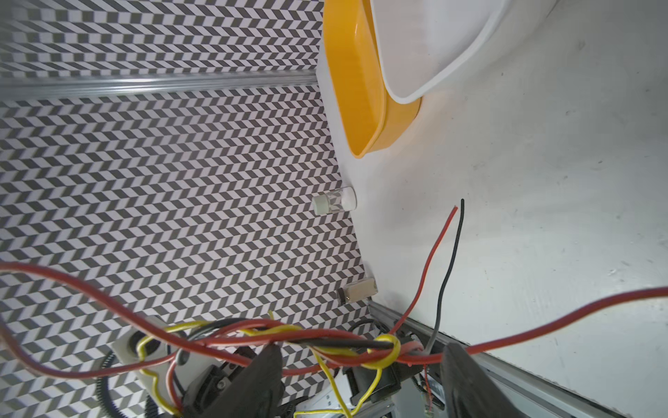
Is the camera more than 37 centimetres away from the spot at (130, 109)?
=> Yes.
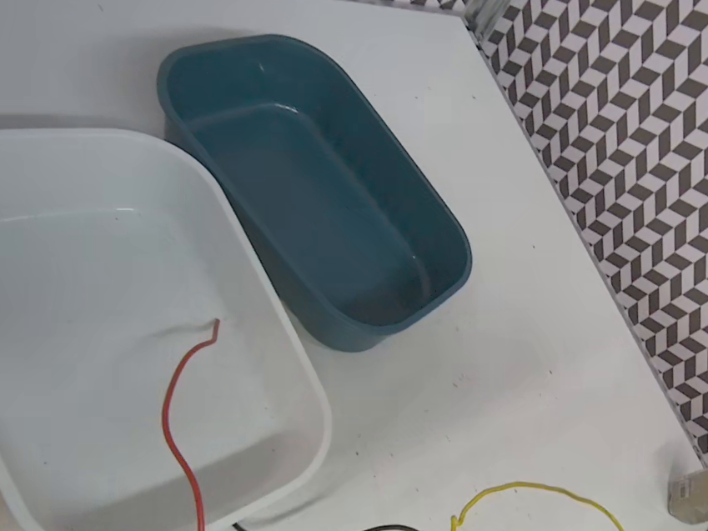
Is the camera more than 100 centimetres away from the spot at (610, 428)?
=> No.
